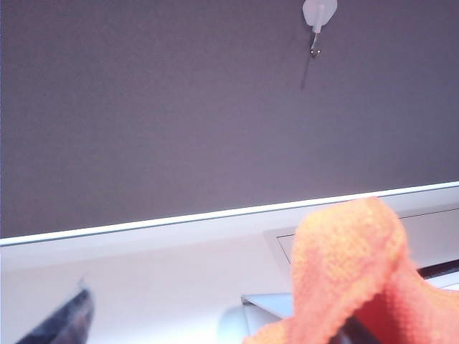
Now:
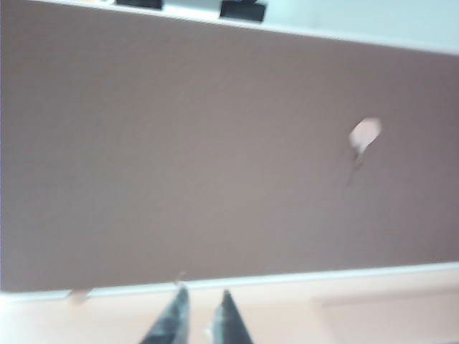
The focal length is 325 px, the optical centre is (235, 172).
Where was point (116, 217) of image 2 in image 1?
out of view
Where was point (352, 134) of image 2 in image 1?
[305, 5]
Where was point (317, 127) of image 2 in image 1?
out of view
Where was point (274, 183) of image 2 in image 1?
[210, 79]
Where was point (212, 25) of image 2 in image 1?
out of view
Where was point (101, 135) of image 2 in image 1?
out of view
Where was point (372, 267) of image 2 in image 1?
[334, 189]
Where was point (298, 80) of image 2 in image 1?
out of view
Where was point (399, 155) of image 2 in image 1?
[364, 40]
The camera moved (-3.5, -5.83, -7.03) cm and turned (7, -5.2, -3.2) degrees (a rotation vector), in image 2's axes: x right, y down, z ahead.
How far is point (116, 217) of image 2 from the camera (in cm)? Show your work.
Match in image 1: out of view, so can't triangulate
Depth by eye ≈ 34.2 cm
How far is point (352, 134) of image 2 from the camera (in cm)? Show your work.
Match in image 1: (305, 5)
Lens distortion: small
Corrected for the turn = (305, 5) rotated by (-7, 5.2, 3.2) degrees = (340, 54)
Disparity in y = 54 - 134 = -80 px
Pixels from centre = 54 - 172 = -118 px
Depth = (focal length * move down - pixels from centre * move ahead) / disparity = (325 * (-5.83) - (-118) * (-7.03)) / (-80) = (-1894.75 - 829.54) / (-80) = -2724.29 / (-80) = 34.1 cm
